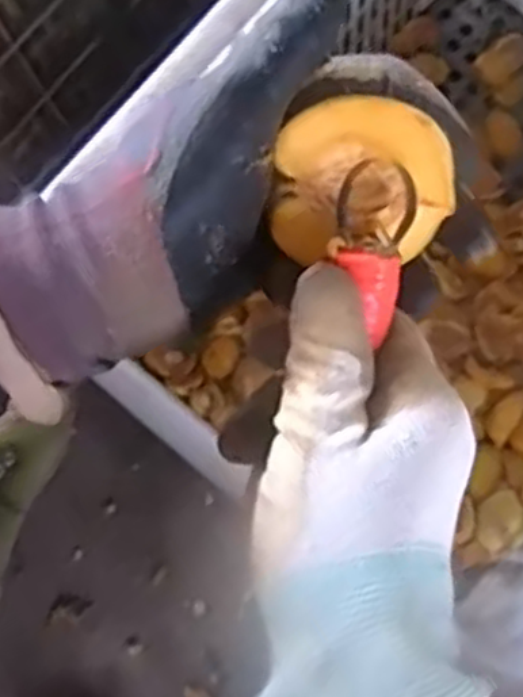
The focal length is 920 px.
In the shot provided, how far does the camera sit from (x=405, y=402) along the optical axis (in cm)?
27.0

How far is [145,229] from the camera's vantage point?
26.4 cm

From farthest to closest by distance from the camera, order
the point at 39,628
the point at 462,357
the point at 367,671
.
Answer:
the point at 39,628, the point at 462,357, the point at 367,671

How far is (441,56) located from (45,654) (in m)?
0.58

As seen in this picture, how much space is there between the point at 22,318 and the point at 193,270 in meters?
0.05

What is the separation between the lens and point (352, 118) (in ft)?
0.92

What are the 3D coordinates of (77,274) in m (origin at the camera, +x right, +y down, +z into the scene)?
(-0.052, -0.022, 0.269)

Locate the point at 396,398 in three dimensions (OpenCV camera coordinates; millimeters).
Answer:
(40, 15, 273)

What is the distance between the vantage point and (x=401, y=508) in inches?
10.04

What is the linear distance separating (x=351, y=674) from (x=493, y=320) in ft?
1.55

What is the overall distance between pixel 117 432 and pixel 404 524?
532 millimetres

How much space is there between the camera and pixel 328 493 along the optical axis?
254mm

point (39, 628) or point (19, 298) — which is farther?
point (39, 628)

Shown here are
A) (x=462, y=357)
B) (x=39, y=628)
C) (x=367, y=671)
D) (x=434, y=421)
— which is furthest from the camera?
(x=39, y=628)

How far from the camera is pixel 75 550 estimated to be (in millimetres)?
752

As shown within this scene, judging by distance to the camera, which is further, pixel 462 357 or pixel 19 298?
pixel 462 357

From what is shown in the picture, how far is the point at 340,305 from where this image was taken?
0.27 meters

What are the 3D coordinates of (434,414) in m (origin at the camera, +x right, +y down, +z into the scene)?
(0.051, 0.019, 0.267)

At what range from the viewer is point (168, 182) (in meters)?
0.26

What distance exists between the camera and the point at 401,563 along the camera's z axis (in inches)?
9.98

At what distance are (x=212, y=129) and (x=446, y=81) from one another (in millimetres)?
581
